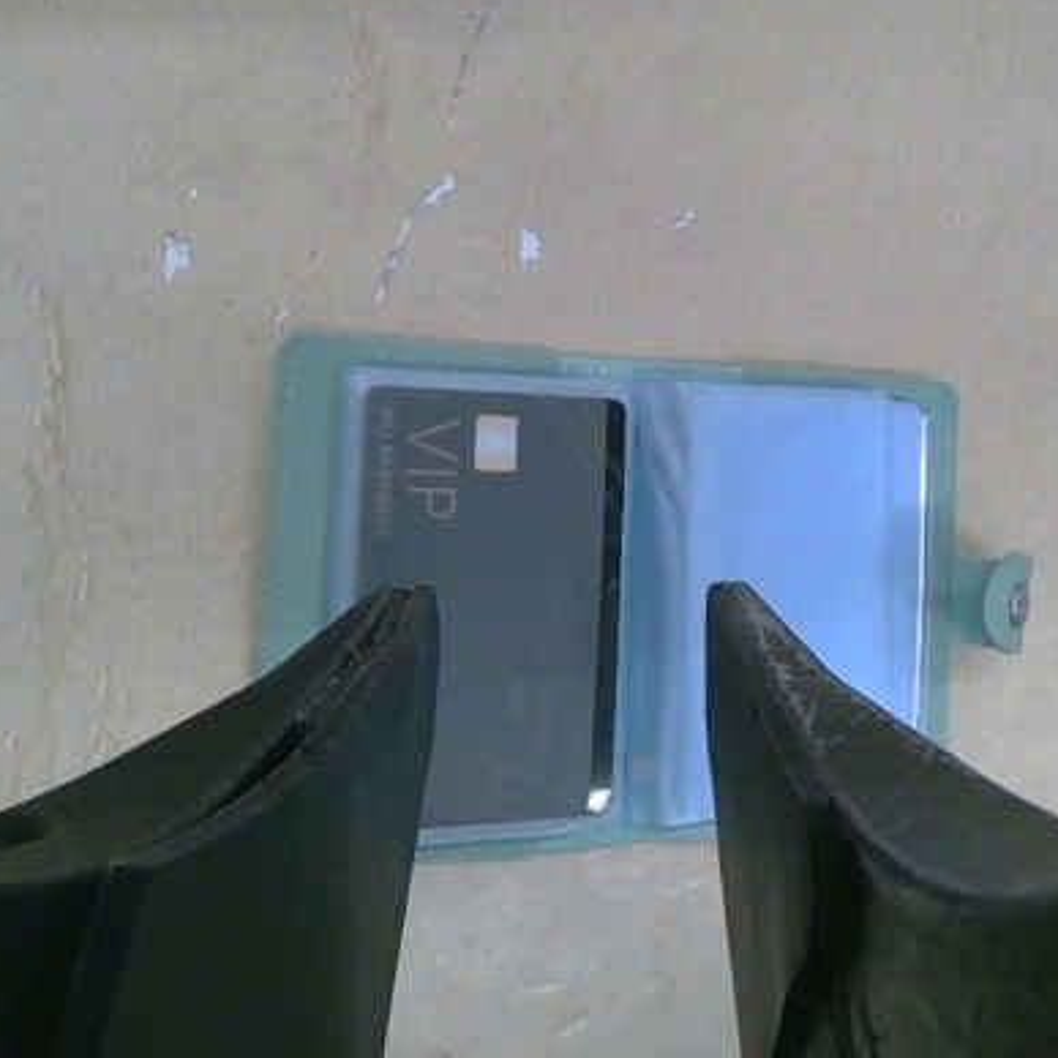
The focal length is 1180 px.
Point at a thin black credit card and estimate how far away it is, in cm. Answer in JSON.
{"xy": [494, 470], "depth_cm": 23.3}
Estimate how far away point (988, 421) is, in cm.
29.3
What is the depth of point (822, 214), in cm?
27.7
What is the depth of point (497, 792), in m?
0.231
